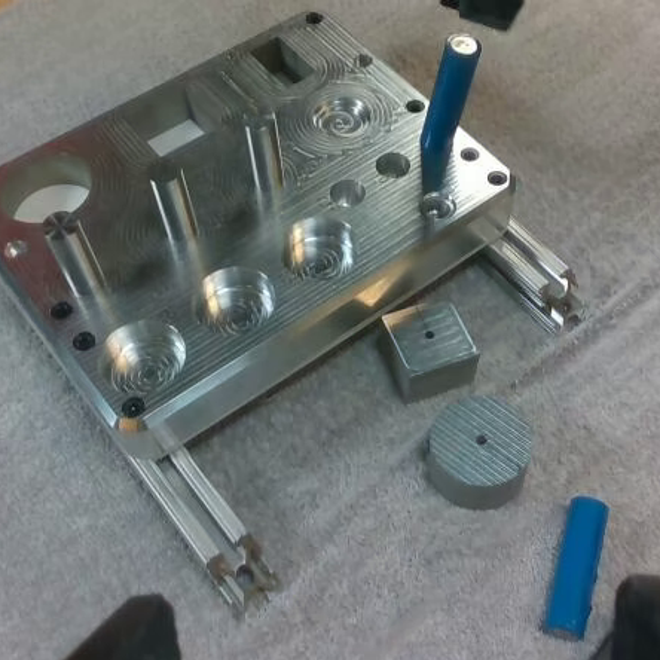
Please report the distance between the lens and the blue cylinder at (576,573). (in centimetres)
About 41.1 centimetres
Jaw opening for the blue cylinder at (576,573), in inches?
About 0.7 inches
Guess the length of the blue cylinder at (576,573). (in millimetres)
About 66 millimetres
